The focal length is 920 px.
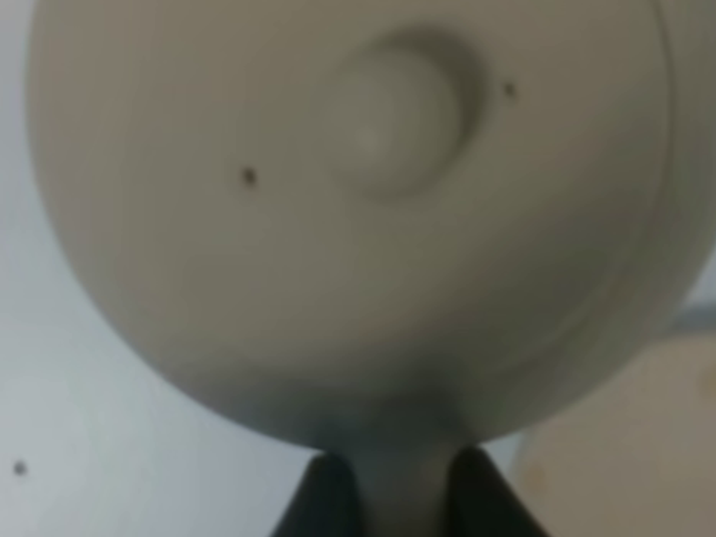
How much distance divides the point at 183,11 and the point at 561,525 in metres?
0.157

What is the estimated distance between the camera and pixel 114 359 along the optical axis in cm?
24.4

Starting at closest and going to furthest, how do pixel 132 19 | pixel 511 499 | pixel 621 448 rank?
1. pixel 511 499
2. pixel 132 19
3. pixel 621 448

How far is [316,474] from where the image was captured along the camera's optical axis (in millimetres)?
109

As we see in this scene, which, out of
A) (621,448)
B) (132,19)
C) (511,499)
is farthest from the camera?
(621,448)

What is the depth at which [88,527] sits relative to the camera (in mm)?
249

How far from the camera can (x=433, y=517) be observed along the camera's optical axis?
0.355 feet

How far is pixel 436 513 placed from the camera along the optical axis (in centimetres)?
10.8

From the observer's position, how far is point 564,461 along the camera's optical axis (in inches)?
9.21

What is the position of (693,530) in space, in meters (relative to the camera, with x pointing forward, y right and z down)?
(0.236, 0.085, 0.066)

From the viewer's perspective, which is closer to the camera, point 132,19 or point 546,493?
point 132,19

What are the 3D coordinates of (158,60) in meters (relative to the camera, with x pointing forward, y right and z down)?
(0.161, -0.035, -0.036)

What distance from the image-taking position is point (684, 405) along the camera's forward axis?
0.231 metres

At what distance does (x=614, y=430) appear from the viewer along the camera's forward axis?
0.761 ft

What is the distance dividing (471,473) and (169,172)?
8.3 centimetres

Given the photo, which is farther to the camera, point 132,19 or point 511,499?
point 132,19

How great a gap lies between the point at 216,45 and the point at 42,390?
12.6 centimetres

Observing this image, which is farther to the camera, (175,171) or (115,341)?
(115,341)

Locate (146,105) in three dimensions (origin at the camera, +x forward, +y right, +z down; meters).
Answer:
(0.162, -0.037, -0.029)

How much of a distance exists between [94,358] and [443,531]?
157 millimetres

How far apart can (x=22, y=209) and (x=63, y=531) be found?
0.284ft

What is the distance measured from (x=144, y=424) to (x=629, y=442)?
4.91 inches

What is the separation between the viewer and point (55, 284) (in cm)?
24.1
